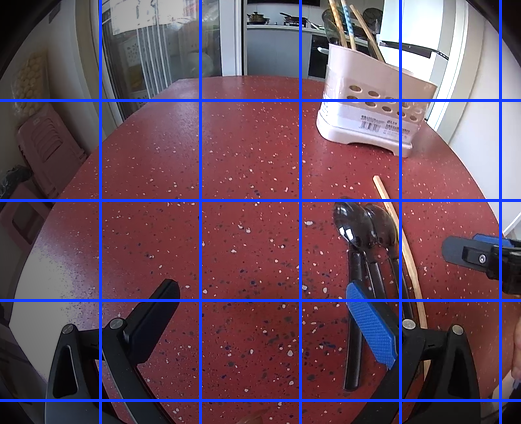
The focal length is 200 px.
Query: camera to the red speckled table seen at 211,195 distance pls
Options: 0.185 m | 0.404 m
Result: 0.185 m
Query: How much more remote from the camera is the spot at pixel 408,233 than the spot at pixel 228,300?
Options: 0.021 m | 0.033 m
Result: 0.033 m
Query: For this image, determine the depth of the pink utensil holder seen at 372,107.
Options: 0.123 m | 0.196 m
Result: 0.196 m
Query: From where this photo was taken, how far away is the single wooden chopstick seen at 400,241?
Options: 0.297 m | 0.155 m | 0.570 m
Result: 0.155 m
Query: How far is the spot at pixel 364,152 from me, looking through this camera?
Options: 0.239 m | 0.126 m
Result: 0.239 m
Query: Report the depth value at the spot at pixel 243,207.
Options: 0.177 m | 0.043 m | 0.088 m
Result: 0.177 m
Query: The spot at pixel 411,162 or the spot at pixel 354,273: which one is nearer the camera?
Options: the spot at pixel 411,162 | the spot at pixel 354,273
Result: the spot at pixel 354,273
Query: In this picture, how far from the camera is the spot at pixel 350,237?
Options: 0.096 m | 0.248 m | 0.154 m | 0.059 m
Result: 0.154 m
